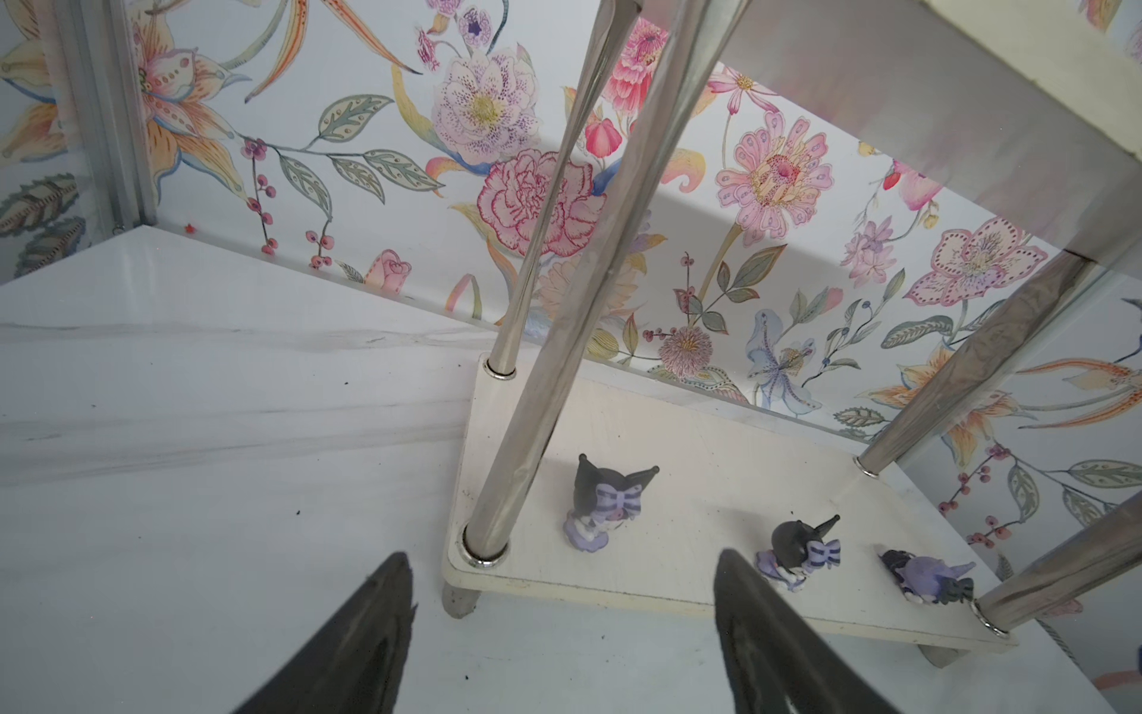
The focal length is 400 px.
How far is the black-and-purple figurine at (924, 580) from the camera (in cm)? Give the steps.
Real span: about 3.6 cm
Edges: (921, 603), (928, 557)
Span in the image = sqrt((928 - 921)^2 + (603 - 557)^2) = 47 px
Depth = focal length * real span / span in the image = 400 * 3.6 / 47 = 30.6 cm
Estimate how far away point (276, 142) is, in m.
0.45
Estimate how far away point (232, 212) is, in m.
0.48
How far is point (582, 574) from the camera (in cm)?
24.6
